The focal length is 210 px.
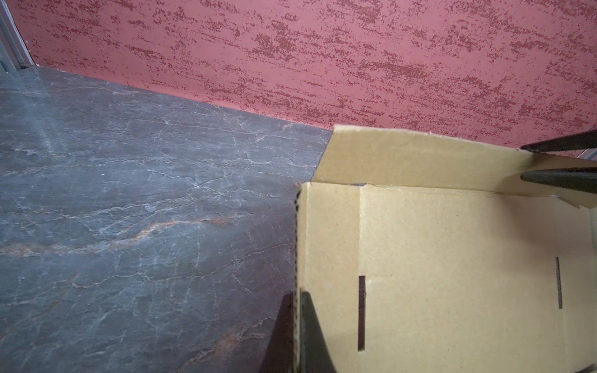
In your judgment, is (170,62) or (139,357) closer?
(139,357)

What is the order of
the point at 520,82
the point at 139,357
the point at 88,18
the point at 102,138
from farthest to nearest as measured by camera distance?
the point at 520,82, the point at 88,18, the point at 102,138, the point at 139,357

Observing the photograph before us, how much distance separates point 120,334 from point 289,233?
0.462 feet

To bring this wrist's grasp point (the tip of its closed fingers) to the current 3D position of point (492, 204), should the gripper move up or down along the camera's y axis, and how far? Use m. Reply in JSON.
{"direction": "up", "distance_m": 0.037}

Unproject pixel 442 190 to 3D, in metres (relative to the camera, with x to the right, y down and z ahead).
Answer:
(0.107, 0.004, 0.154)

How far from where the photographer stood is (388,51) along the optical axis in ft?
1.201

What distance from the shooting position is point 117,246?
0.171m

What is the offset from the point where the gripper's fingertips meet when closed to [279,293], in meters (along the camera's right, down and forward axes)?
(-0.013, 0.032, 0.078)

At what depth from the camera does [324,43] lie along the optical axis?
1.178 feet

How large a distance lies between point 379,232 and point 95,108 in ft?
1.319

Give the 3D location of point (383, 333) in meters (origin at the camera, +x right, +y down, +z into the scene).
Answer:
(0.054, 0.086, 0.130)

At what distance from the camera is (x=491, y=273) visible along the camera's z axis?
15.3 centimetres

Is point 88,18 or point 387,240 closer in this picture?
point 387,240

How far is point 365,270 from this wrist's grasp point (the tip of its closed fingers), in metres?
0.060

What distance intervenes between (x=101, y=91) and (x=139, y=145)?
0.539 ft

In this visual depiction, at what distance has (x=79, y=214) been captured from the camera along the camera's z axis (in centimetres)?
18.2

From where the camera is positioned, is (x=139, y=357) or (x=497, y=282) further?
(x=497, y=282)

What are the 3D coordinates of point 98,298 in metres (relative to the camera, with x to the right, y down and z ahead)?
(-0.135, 0.072, 0.143)

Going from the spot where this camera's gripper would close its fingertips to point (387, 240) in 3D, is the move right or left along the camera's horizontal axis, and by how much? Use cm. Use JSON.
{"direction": "right", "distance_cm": 6.1}

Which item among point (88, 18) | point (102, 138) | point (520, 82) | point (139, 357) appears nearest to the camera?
point (139, 357)

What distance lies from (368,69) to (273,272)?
0.367 meters

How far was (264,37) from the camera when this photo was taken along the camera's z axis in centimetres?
35.3

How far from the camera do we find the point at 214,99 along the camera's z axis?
41.9 cm

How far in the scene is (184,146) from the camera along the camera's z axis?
0.282m

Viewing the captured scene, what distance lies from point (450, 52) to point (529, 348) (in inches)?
15.97

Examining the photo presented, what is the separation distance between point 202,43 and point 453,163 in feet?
1.333

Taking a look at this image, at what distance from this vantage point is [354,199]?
139 mm
